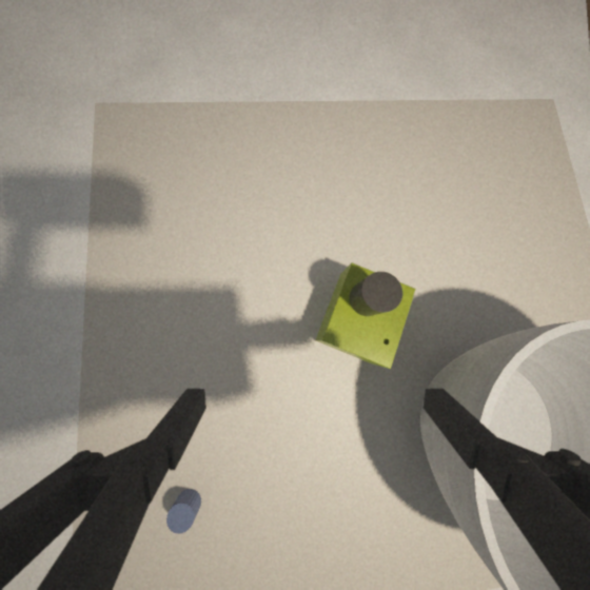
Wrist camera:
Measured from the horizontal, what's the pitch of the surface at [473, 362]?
80 deg.
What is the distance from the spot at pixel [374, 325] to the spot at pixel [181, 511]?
19.2 centimeters.
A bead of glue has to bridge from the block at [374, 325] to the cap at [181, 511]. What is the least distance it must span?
14.9 centimeters.
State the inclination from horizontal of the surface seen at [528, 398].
0 deg.
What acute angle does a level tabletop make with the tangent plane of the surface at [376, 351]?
0 deg.
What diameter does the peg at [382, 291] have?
2.7 centimeters.
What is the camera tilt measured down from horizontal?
80 deg.
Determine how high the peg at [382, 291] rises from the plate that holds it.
3.1 centimeters.
